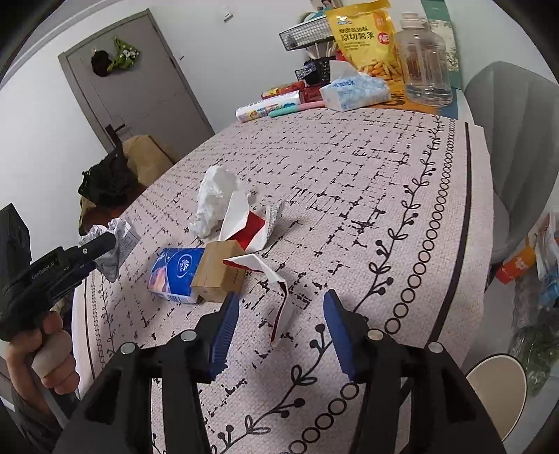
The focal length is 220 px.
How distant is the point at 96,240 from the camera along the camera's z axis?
0.158m

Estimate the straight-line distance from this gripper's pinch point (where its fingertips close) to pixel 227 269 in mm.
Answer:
52

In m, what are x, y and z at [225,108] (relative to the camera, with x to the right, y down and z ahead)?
(-0.420, -1.018, 1.397)

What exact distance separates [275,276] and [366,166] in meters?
0.171

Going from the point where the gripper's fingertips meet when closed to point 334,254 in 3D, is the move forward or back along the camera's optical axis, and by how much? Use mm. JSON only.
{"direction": "forward", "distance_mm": 35}

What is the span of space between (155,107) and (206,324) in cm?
192.2

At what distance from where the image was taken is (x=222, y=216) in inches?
8.78

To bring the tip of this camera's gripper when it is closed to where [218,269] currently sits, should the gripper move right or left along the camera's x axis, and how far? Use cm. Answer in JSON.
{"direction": "left", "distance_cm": 4.7}

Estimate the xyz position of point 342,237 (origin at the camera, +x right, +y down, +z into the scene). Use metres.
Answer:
(0.052, -0.002, 0.172)

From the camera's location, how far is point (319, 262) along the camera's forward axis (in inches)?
6.46

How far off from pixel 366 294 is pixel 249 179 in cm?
22.7

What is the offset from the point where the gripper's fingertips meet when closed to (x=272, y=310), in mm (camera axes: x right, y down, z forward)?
(-6, 15, 22)

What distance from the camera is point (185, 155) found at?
1658mm

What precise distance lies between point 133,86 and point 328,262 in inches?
76.31

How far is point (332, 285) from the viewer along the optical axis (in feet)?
0.484

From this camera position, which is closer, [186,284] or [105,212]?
[186,284]

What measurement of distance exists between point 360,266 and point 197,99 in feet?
6.604

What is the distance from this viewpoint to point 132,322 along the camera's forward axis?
189 mm

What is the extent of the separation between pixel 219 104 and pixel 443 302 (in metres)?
1.807

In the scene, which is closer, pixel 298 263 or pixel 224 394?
pixel 224 394

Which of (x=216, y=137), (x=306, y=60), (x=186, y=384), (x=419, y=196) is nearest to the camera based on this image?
(x=186, y=384)

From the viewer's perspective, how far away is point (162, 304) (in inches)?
7.59

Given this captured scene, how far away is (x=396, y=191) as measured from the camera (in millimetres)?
184

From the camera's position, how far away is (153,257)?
0.257m

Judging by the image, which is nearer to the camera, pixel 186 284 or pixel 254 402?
pixel 254 402

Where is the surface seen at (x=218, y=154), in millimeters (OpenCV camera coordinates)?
(-137, -190, 440)

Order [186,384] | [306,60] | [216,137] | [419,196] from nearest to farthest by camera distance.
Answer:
1. [186,384]
2. [419,196]
3. [216,137]
4. [306,60]
